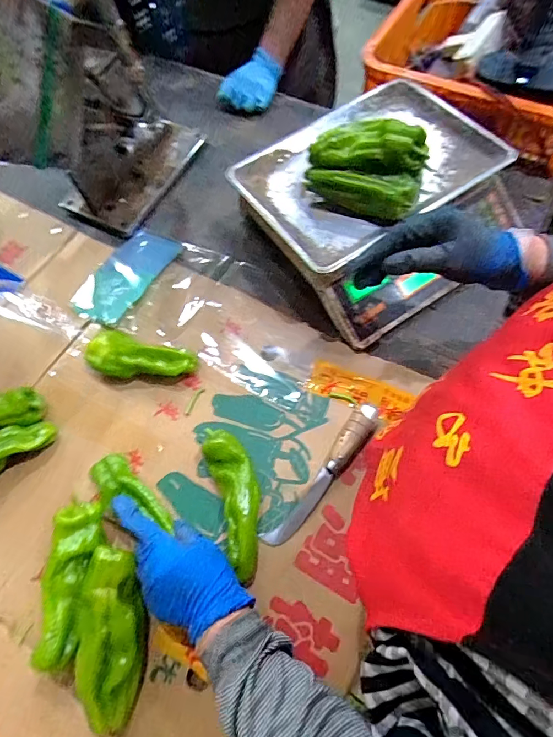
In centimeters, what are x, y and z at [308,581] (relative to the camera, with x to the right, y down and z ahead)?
(3.5, 23.4, 45.7)

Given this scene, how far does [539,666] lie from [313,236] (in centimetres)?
48.7

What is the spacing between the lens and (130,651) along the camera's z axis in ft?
1.341

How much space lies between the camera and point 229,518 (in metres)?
0.466

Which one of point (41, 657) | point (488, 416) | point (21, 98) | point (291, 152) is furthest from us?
point (291, 152)

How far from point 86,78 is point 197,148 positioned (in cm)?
19.3

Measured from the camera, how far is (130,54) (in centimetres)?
51.3

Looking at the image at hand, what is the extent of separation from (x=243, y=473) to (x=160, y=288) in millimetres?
315

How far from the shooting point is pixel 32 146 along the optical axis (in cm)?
53.5

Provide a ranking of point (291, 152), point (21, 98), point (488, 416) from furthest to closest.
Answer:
1. point (291, 152)
2. point (21, 98)
3. point (488, 416)

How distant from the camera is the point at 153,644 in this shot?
1.443 ft

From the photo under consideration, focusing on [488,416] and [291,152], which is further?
[291,152]

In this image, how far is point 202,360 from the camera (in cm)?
56.7

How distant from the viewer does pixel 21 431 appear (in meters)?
0.513

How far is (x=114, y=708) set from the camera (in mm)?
396

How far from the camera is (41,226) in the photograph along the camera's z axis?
702mm

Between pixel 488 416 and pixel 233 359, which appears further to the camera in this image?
pixel 233 359

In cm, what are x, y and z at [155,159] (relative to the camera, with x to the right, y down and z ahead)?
(-20.6, -35.6, 70.9)

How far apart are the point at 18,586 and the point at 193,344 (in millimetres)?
348

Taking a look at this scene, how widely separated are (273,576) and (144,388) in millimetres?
290

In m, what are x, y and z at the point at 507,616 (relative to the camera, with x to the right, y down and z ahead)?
(0.094, 0.101, 0.170)

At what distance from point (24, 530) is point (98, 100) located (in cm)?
58.7

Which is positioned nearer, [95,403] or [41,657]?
[41,657]
